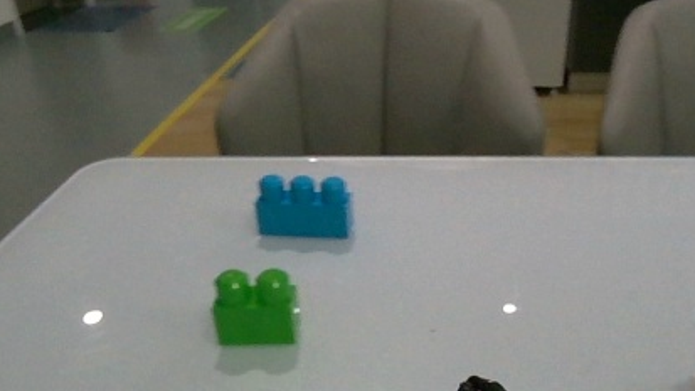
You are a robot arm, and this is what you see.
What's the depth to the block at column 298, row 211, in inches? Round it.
27
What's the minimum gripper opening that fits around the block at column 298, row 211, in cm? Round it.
6
